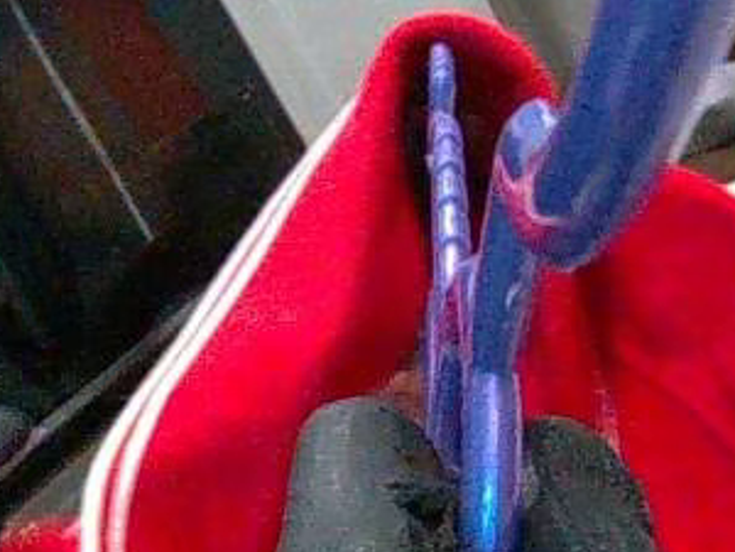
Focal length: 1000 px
Query: How much distance lies between point x=721, y=35 and point x=508, y=209, point to point? Use cm.
Result: 1.6 cm.
Query: Give me the depth of point x=616, y=494.
[1] 15.4 cm
[2] 32.2 cm
[3] 3.5 cm
[4] 7.4 cm
Result: 4
Query: What is the depth value of point x=488, y=420?
[1] 7.3 cm
[2] 4.2 cm
[3] 12.6 cm
Result: 1
Query: Estimate the distance between the camera and point x=388, y=496.
[1] 23.9 cm
[2] 6.8 cm
[3] 12.8 cm
[4] 3.7 cm
Result: 2
Query: For this image, determine the depth of point x=476, y=415.
[1] 4.3 cm
[2] 7.4 cm
Result: 2
Query: distance camera point x=721, y=35
[1] 3.3 cm
[2] 2.1 cm
[3] 8.3 cm
[4] 5.2 cm
Result: 4
Query: Say which is nearer to the lens: point x=508, y=209 or point x=618, y=418.
[1] point x=618, y=418
[2] point x=508, y=209
Result: 2
Query: Distance of point x=388, y=496 relative to point x=476, y=415? Use cm.
Result: 1.0 cm.
